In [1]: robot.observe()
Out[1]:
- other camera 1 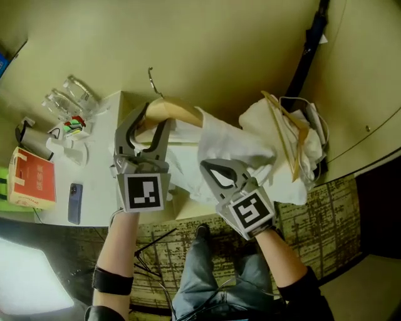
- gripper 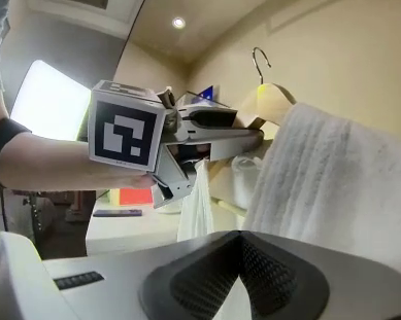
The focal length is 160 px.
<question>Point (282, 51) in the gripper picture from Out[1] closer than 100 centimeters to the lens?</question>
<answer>Yes.</answer>
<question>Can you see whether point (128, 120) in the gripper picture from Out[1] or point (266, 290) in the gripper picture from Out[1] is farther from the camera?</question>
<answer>point (128, 120) in the gripper picture from Out[1]</answer>
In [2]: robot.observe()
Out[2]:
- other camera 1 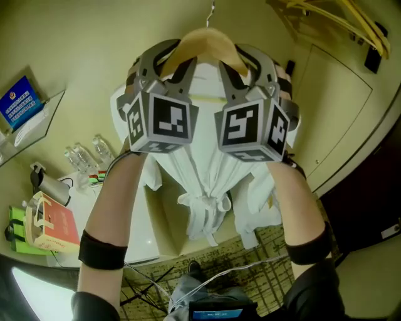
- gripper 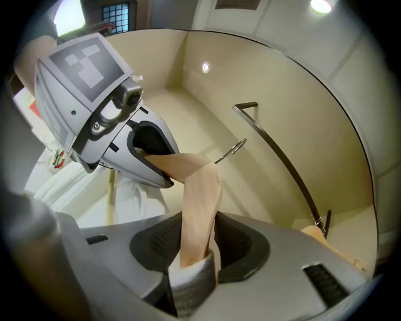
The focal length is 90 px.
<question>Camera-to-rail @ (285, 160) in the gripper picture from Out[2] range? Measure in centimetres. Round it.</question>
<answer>28</answer>
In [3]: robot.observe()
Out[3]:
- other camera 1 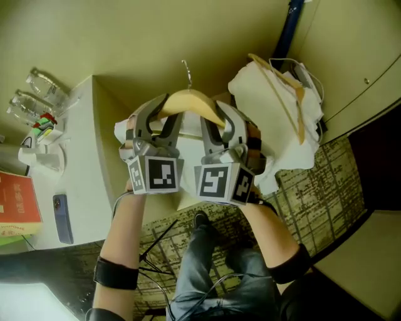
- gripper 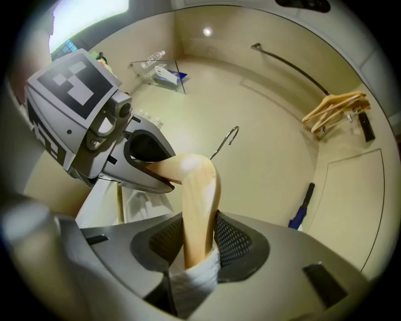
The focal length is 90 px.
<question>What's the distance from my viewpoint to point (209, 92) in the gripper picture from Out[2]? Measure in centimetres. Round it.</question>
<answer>64</answer>
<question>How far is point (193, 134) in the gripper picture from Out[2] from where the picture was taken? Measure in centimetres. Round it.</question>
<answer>59</answer>
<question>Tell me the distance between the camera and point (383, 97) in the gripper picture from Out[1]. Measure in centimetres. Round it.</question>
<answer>22</answer>
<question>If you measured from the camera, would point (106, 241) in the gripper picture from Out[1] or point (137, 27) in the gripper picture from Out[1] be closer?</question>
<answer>point (106, 241) in the gripper picture from Out[1]</answer>
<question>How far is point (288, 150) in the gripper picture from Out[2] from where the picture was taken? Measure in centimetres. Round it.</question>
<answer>40</answer>
